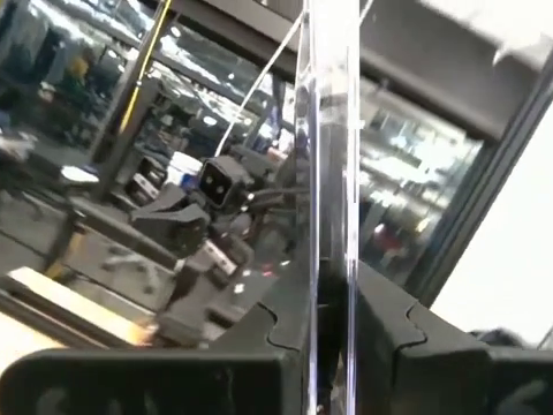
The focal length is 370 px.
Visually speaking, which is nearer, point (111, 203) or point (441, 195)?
point (111, 203)

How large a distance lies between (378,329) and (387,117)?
12.568 feet

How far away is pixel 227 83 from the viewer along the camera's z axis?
11.269ft

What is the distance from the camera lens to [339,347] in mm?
89

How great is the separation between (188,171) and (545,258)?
10.327 ft

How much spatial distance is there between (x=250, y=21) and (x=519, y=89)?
2.479 m

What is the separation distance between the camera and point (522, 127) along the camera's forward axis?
640 millimetres

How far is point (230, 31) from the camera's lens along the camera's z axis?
332.7 cm

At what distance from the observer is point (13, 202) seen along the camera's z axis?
10.477 feet

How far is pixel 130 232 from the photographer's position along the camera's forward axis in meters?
1.053

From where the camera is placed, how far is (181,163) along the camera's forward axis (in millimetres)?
1403

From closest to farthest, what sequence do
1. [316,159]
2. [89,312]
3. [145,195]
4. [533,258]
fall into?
[316,159], [145,195], [89,312], [533,258]

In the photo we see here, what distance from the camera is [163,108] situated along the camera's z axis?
44.61 inches

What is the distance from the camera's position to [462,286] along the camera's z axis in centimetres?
315.6

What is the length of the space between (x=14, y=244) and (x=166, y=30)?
2186 mm

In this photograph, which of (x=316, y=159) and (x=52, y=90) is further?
(x=52, y=90)

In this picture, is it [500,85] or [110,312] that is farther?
[500,85]

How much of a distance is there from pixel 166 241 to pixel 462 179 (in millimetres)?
3802

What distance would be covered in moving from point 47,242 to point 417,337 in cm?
332.2

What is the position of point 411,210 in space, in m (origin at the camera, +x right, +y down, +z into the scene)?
(1.361, 0.029, 3.750)

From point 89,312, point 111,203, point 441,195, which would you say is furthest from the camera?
point 441,195

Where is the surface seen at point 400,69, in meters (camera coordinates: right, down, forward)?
(1.122, -1.249, 3.383)

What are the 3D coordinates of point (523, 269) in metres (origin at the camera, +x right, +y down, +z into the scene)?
(2.082, 0.520, 3.111)
